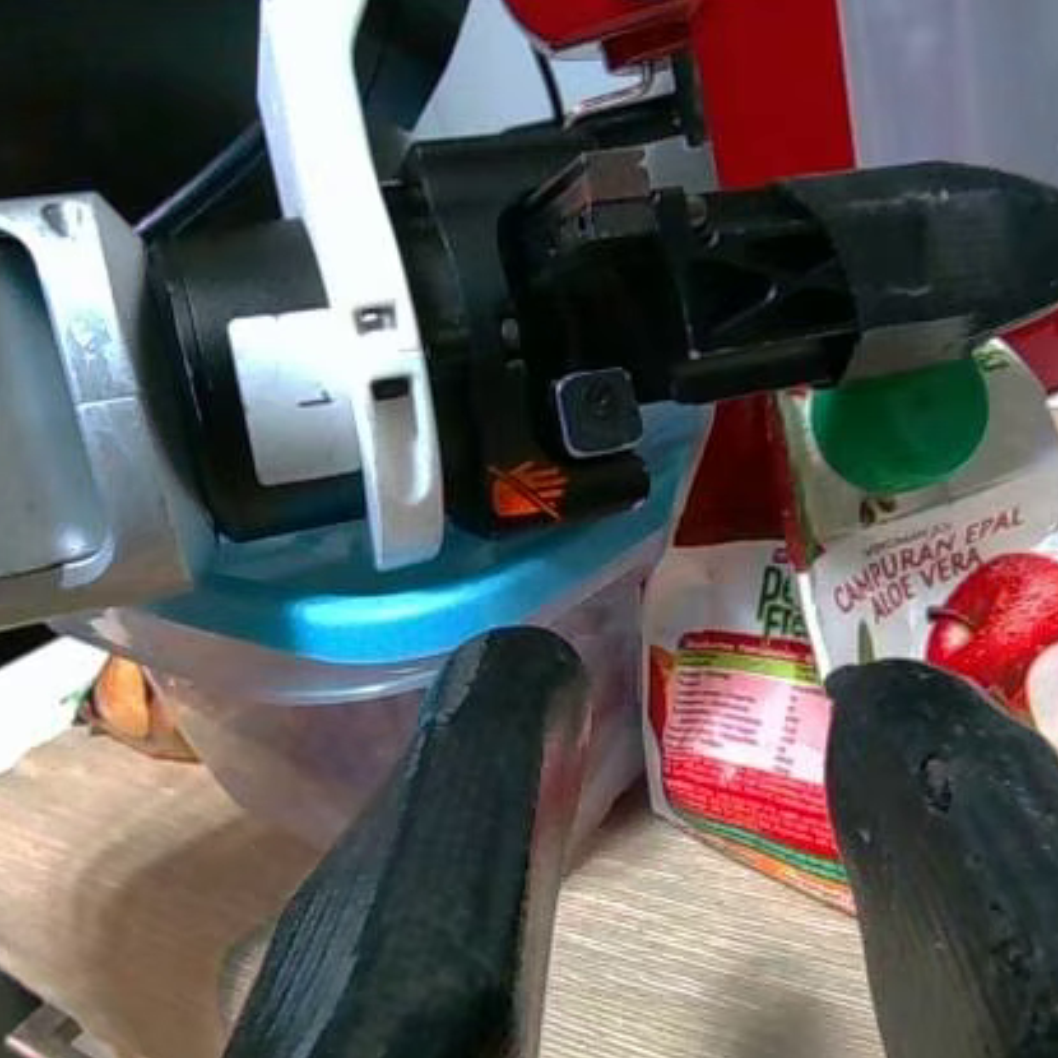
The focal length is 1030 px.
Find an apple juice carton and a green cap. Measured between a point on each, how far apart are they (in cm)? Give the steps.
Apple juice carton: pixel (931, 475), depth ≈ 17.9 cm
Green cap: pixel (903, 432), depth ≈ 17.6 cm
Offset in the image plane ≈ 0.9 cm
Depth offset = 17.9 - 17.6 = 0.3 cm
Total distance = √(offset in the image plane² + depth offset²) = √(0.9² + 0.3²) = 0.9 cm
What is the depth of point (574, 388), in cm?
14.1
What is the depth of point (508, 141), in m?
0.147
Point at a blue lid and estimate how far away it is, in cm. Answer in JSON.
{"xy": [307, 597], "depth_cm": 16.3}
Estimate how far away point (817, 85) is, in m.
0.419
